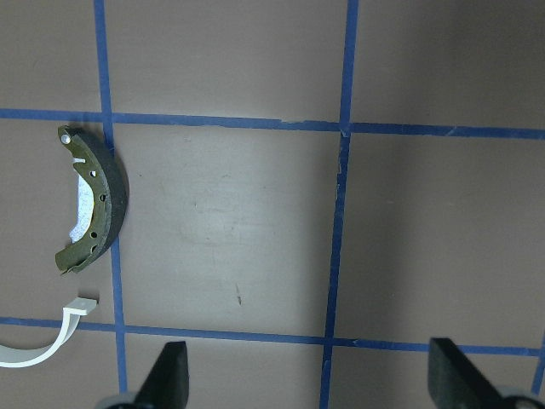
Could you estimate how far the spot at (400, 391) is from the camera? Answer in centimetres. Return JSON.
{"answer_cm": 45.9}
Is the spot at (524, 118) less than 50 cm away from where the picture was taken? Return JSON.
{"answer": true}
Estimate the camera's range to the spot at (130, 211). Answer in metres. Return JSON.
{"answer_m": 0.422}
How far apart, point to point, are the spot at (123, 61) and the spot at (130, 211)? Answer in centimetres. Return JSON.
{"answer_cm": 15.2}
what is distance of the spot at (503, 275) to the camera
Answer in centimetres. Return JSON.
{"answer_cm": 41.9}
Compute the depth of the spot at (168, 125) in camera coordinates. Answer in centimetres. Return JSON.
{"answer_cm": 39.8}
